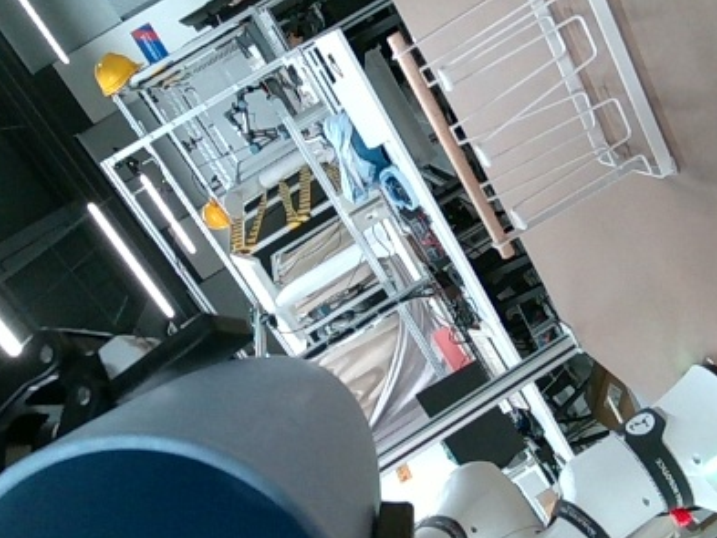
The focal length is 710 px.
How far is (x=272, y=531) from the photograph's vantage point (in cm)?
20.1

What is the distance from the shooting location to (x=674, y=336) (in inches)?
37.33

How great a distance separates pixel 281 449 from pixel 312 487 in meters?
0.01

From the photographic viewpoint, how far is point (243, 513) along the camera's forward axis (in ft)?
0.66

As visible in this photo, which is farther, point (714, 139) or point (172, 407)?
point (714, 139)

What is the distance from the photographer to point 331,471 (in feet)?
0.46

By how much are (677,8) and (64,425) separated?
0.52 metres

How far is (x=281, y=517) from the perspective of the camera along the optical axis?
204 mm

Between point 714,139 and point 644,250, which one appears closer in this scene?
point 714,139

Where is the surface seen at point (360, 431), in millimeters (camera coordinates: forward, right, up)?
(176, 1, -41)

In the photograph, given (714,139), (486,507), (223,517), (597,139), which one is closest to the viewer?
(223,517)

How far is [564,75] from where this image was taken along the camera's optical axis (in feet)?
2.59

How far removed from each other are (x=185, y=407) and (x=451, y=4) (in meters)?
1.01

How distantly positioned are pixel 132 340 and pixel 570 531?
735 millimetres

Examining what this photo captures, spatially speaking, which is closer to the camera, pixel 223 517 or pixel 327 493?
pixel 327 493

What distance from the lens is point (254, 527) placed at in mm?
200

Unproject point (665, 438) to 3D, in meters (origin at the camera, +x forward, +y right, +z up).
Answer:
(0.845, 0.382, -0.212)

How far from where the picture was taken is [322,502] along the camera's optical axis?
0.420 feet

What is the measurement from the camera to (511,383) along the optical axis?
1.70 m

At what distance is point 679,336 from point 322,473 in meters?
0.91

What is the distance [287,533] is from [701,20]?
487 mm

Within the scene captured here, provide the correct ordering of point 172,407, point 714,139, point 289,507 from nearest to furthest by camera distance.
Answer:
point 289,507 < point 172,407 < point 714,139

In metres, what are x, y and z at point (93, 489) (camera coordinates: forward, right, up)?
(0.171, -0.062, -0.052)
